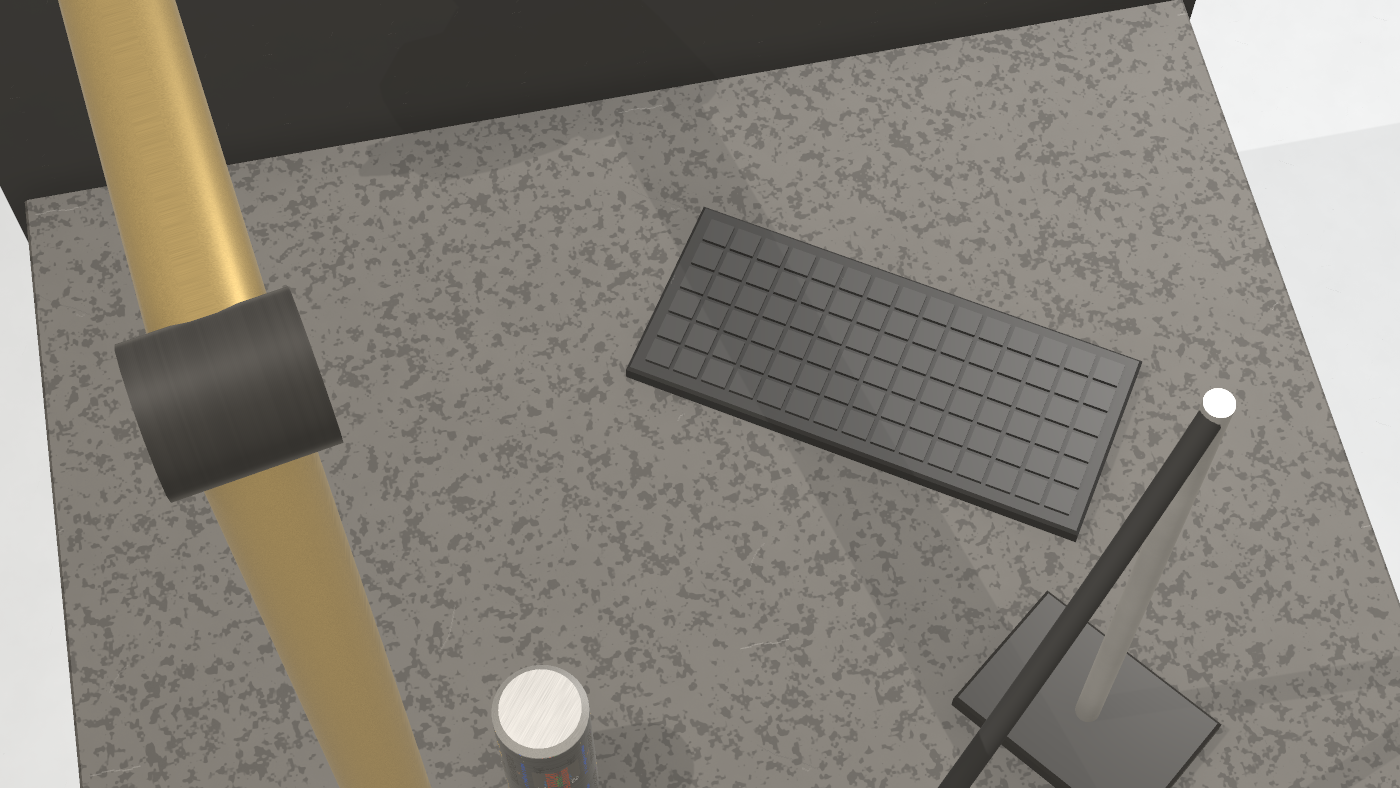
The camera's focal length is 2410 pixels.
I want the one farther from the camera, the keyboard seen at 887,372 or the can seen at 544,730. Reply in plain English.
The keyboard is the farther one.
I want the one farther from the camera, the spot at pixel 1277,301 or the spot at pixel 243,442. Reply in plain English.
The spot at pixel 1277,301 is the farther one.
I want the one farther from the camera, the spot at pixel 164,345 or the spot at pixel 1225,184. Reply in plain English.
The spot at pixel 1225,184 is the farther one.
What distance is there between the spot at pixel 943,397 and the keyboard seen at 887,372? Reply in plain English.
Around 0.04m.
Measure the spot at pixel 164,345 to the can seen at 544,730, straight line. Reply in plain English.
Close to 0.59m.
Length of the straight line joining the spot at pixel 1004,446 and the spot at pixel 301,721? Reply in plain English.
My estimate is 0.46m.
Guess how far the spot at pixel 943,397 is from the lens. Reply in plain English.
I'd say 1.51m.
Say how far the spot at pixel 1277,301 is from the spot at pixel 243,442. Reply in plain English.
0.97m or so.
